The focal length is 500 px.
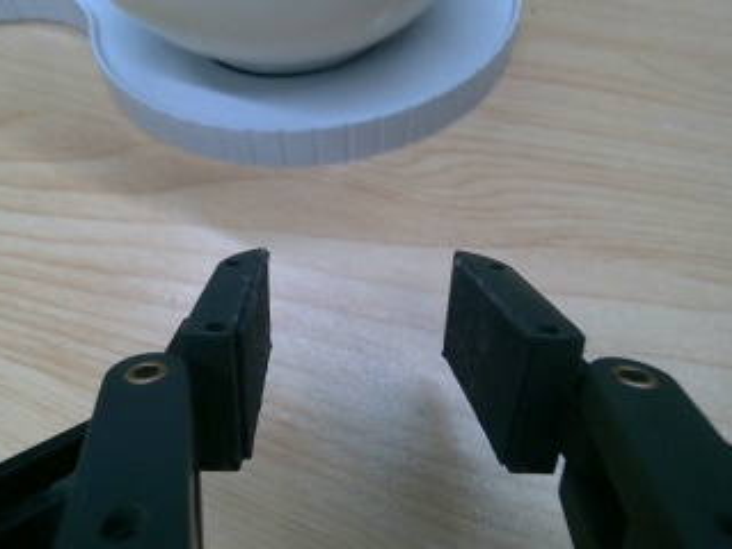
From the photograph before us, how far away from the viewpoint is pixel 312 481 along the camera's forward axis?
0.365 ft

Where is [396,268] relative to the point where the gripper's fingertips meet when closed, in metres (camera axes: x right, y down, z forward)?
(0.010, -0.010, 0.029)

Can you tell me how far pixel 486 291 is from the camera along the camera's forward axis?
90 millimetres

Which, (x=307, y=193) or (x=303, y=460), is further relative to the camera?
(x=307, y=193)

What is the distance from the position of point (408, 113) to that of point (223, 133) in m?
0.06

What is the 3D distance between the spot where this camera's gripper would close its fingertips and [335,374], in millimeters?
21

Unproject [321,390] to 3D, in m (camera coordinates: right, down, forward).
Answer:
(-0.011, 0.029, 0.123)

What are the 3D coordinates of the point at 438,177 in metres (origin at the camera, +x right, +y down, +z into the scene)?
(0.022, -0.031, 0.161)

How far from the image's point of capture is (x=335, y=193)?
0.16 meters

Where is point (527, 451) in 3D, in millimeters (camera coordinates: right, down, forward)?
(26, 29, 82)

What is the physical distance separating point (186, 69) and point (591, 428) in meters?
0.17

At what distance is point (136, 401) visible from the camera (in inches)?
2.42

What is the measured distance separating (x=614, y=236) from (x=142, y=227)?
0.14 metres

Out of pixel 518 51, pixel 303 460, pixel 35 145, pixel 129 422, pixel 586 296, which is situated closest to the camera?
pixel 129 422

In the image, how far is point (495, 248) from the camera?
0.15 meters

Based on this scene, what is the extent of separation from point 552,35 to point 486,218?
9.9cm

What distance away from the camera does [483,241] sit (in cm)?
14.8

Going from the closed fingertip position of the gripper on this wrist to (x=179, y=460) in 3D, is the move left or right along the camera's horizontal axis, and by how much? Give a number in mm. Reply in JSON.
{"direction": "left", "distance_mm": 18}

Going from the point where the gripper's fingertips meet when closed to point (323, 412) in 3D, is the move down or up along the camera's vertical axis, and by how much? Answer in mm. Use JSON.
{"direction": "down", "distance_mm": 25}

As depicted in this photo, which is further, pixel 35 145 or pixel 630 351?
pixel 35 145

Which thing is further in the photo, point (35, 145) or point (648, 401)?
point (35, 145)

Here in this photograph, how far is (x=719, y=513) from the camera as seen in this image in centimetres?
5.1

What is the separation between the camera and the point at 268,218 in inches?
5.92

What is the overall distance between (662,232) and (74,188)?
18.3cm

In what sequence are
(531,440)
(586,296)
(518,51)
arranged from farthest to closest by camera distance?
(518,51) → (586,296) → (531,440)

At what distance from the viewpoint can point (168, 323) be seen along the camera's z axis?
0.13 m
